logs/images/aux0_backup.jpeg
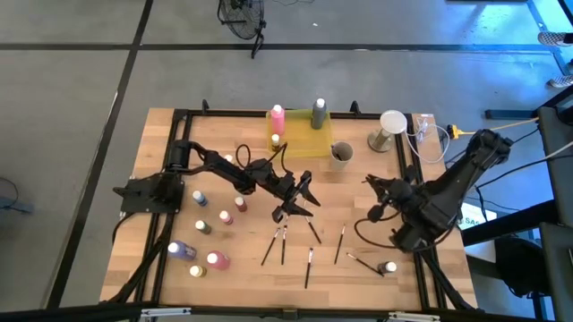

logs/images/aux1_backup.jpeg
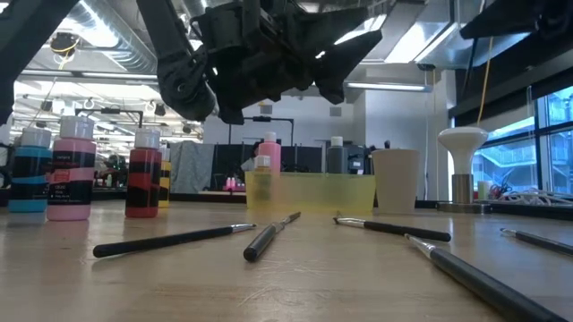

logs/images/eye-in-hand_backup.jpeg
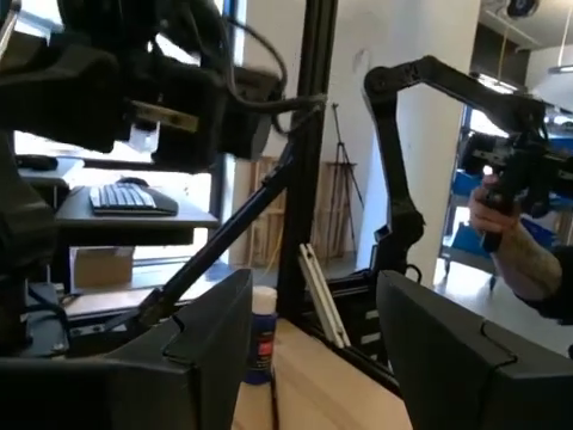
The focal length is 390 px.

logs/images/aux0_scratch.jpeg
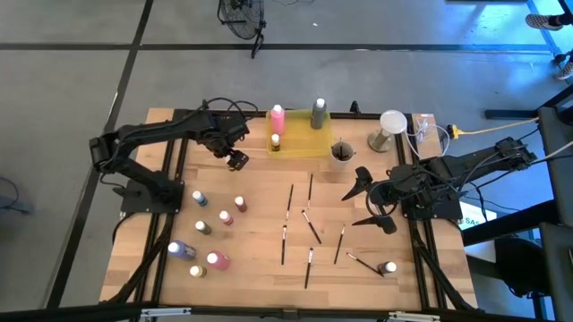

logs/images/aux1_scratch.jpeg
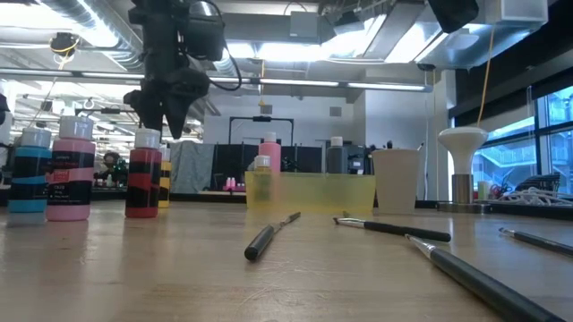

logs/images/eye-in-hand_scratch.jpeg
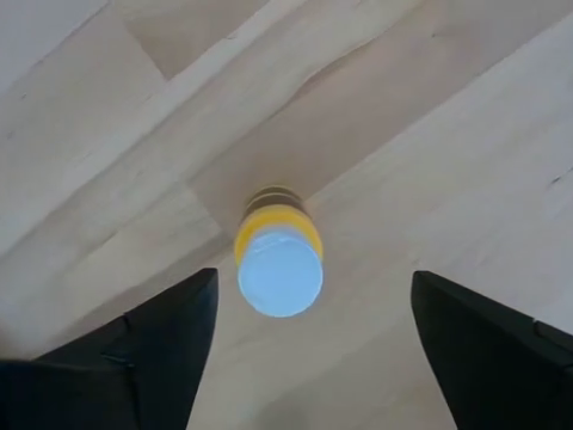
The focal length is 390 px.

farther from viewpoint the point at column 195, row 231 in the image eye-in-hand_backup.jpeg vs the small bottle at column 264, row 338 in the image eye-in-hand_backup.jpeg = point at column 195, row 231 in the image eye-in-hand_backup.jpeg
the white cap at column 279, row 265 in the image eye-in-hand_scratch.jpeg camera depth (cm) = 12.2
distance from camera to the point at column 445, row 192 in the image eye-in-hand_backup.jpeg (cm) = 326.3
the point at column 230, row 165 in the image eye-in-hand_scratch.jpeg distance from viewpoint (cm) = 21.2
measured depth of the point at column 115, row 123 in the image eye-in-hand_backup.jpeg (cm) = 23.1
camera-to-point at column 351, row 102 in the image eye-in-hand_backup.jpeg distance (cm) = 337.3
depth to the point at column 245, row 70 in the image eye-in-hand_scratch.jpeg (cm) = 20.2
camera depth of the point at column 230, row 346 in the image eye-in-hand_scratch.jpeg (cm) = 23.4
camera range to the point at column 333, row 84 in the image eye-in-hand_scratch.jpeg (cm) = 20.5
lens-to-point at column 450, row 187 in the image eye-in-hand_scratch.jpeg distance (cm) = 21.9
